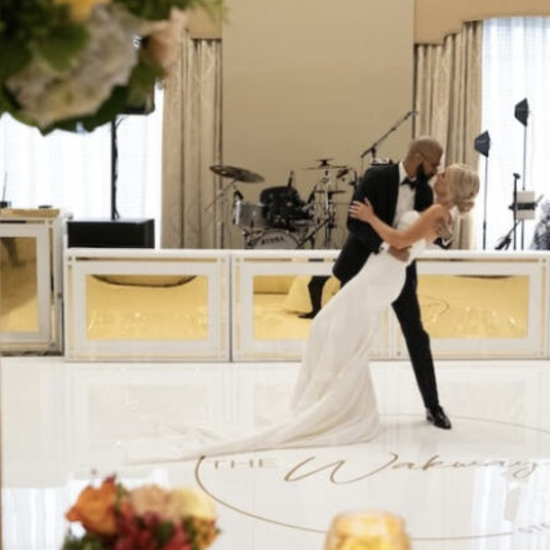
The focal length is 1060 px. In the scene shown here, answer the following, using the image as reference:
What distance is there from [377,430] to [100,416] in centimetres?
160

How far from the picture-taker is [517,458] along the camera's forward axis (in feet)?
16.6

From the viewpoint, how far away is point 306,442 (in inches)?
206

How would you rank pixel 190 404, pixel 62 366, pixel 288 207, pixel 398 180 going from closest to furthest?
pixel 398 180, pixel 190 404, pixel 62 366, pixel 288 207

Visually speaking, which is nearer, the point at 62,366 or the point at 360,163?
the point at 62,366

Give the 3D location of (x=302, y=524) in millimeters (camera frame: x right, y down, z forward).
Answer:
(107, 961, 4083)

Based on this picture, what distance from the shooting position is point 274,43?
10832mm

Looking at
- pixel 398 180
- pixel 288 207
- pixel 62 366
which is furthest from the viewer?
pixel 288 207

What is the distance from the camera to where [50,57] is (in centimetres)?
110

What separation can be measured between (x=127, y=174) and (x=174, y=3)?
32.7 ft

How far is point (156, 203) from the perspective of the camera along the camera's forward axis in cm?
1107

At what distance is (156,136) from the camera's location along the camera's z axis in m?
11.0

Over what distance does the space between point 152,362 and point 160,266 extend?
679mm

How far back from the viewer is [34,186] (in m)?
11.1

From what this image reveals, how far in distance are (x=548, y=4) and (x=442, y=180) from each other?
21.2ft

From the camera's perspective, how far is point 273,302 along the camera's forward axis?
7.62 m

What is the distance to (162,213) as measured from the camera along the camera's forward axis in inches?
429

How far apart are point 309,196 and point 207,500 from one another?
30.8ft

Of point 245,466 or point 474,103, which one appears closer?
point 245,466

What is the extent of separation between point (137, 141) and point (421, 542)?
7763mm

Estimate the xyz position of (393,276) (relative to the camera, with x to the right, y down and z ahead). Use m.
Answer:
(0.59, 0.01, 5.28)

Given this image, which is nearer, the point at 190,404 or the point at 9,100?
the point at 9,100

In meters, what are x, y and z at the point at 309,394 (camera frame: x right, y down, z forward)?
(0.17, 0.60, 5.35)
